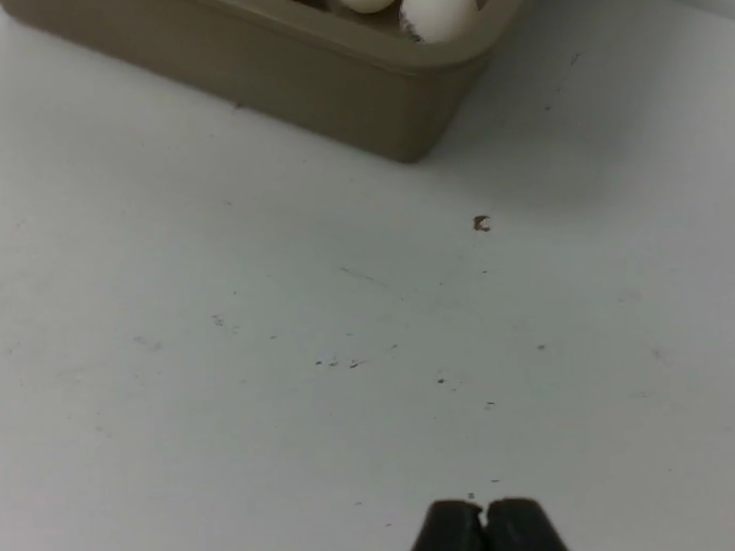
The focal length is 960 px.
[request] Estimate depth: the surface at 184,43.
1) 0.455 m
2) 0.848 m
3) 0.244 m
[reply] 1
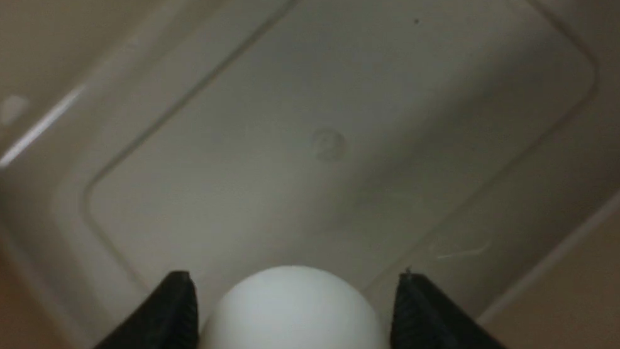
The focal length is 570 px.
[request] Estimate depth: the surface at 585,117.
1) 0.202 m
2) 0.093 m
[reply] 1
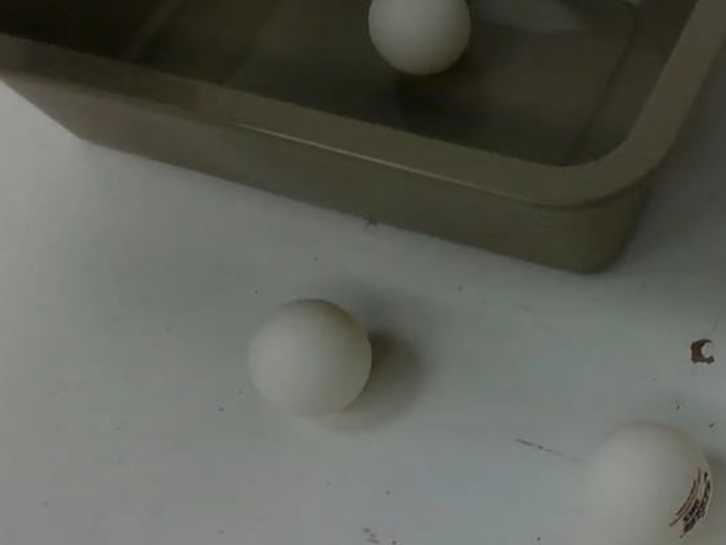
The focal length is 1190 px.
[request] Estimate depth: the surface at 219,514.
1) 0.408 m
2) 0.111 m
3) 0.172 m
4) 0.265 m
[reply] 1
